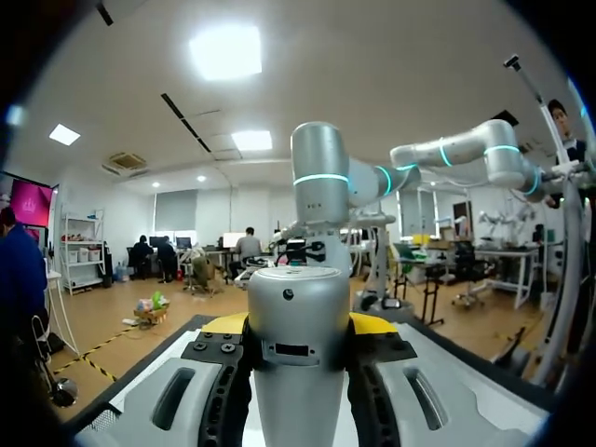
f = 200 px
**Camera-to-surface at [204, 204] range?**
4.68 metres

**Quick one: depth of the surface at [289, 375]?**
0.07 metres

**The surface at [289, 375] from the surface at [466, 295], distance?**
3.22 metres

**Tell me how far into the scene the surface at [213, 119] sits, measured from the camera.**
2.20 metres

**Depth of the surface at [154, 258] minus depth of the surface at [466, 295]?**
2.03 metres

**Out of the surface at [415, 87] and the surface at [300, 117], which is closer in?**
the surface at [415, 87]

**Please determine how far apart the surface at [300, 117] and the surface at [204, 204] are.**
3.51 metres

